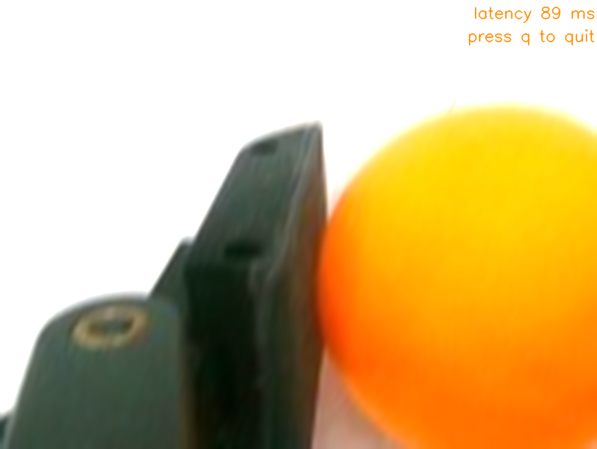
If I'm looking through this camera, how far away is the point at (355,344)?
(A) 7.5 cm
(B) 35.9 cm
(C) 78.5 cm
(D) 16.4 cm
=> A
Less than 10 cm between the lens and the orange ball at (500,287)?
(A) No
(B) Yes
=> B
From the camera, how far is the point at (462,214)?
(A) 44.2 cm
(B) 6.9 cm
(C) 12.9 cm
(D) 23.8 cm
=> B
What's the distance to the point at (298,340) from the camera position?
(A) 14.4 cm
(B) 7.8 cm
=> B
